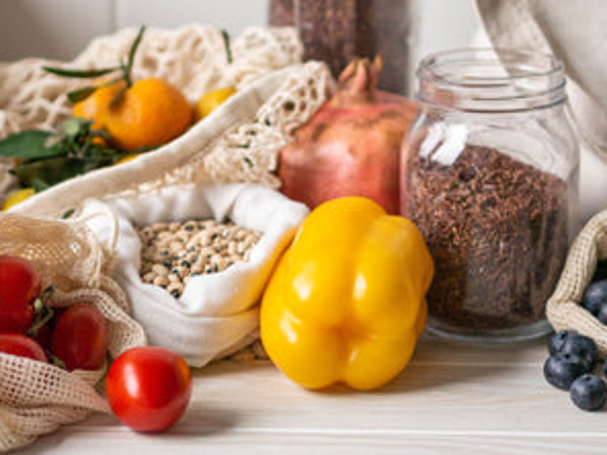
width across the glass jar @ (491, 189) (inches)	3.7
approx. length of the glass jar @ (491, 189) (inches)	6.2
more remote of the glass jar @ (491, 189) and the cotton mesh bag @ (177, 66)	cotton mesh bag
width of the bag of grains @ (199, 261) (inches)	4.0
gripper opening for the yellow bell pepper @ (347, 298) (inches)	3.1
